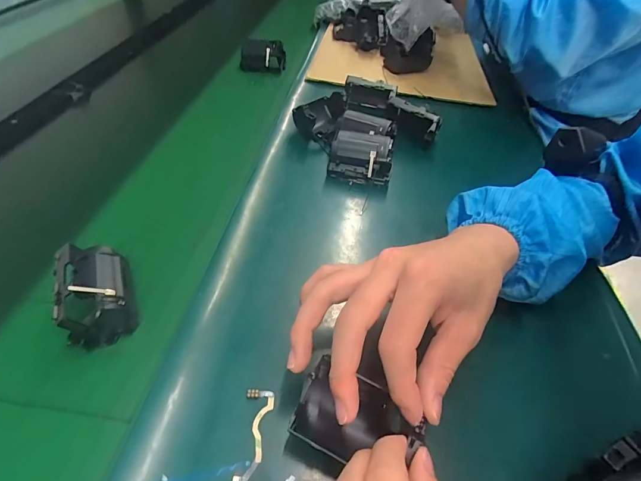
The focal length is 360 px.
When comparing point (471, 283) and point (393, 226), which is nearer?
point (471, 283)

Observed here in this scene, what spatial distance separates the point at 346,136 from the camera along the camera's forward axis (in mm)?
396

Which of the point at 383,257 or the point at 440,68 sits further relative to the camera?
the point at 440,68

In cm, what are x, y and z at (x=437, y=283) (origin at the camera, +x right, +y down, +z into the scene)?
(6.4, 2.3, 19.9)

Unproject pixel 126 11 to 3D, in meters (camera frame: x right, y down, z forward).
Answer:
(-0.561, -0.663, 1.063)

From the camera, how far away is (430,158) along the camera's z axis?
46.0 cm

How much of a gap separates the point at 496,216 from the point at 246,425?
0.757 feet

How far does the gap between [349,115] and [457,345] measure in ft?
0.989

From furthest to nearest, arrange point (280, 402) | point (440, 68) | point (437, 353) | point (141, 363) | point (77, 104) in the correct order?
point (440, 68), point (77, 104), point (141, 363), point (280, 402), point (437, 353)

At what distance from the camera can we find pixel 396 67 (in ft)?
2.043

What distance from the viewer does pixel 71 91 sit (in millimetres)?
523

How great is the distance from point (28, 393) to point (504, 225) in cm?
35.4

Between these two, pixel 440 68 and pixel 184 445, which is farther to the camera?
pixel 440 68

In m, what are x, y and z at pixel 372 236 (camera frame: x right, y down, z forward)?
(0.050, -0.004, 0.352)

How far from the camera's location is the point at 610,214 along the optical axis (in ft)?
0.996

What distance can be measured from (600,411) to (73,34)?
1129 millimetres

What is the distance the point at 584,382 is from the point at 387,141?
27.6cm

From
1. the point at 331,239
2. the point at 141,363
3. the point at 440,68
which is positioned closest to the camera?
the point at 141,363

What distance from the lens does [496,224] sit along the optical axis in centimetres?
27.3

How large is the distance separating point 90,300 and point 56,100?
1.338 ft

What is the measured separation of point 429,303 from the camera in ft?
0.642

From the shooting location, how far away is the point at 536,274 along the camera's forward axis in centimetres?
26.8

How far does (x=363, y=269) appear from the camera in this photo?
0.234 metres
